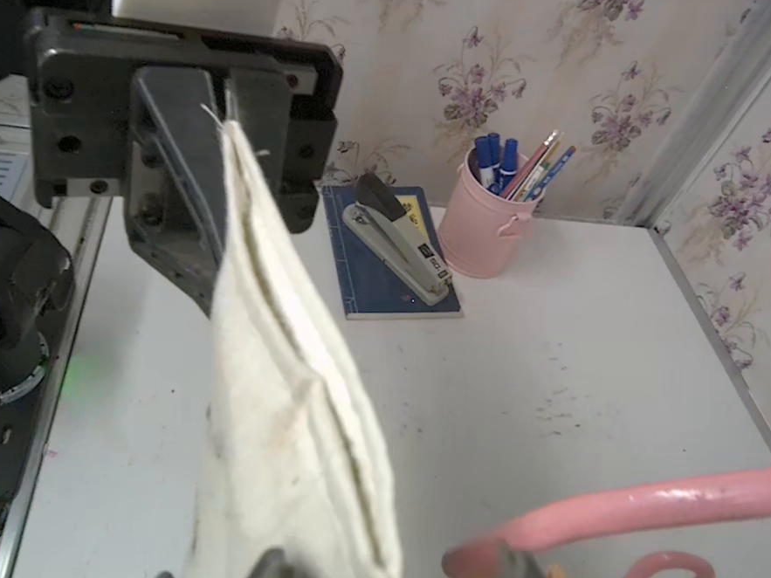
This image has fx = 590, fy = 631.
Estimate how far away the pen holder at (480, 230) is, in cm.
63.5
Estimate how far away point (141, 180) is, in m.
0.19
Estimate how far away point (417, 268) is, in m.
0.62
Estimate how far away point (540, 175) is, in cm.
64.5
